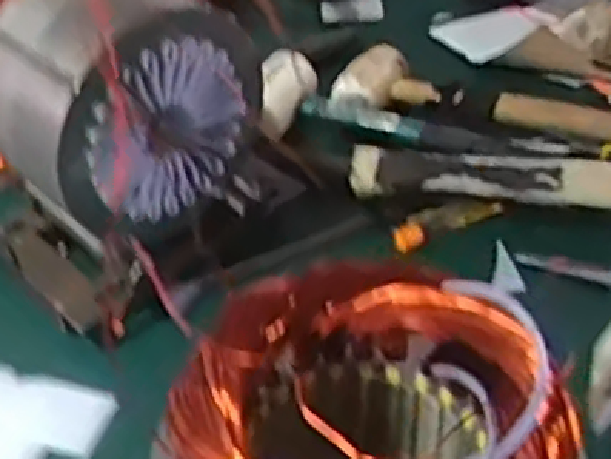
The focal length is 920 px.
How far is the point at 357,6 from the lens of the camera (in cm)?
97.8

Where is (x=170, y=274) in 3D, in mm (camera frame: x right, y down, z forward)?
(-90, 30, 612)

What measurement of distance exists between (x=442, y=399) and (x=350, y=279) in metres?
0.06

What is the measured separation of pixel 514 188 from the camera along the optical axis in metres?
0.65

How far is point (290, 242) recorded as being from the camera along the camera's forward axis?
650 millimetres

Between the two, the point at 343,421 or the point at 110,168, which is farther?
the point at 110,168

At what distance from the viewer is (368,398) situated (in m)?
0.38

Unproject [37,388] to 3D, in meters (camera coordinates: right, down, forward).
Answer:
(-0.169, 0.101, 0.573)

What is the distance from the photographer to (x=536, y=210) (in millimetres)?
656

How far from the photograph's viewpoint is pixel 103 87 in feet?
1.72

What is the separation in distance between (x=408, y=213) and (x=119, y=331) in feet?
0.75

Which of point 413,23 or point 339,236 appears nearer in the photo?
point 339,236

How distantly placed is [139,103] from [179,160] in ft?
0.19

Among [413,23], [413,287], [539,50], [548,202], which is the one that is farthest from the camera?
[413,23]

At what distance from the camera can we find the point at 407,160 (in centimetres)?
65.9

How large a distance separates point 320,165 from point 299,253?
111 millimetres

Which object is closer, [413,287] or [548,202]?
[413,287]

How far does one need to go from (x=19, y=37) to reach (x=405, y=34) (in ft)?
1.52

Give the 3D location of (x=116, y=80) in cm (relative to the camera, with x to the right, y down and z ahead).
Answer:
(-11.0, -8.6, 52.9)

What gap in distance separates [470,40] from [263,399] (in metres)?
0.61

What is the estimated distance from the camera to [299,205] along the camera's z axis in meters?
0.67

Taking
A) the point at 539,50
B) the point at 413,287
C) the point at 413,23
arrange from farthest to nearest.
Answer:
1. the point at 413,23
2. the point at 539,50
3. the point at 413,287

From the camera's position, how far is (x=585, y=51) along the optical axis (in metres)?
0.83
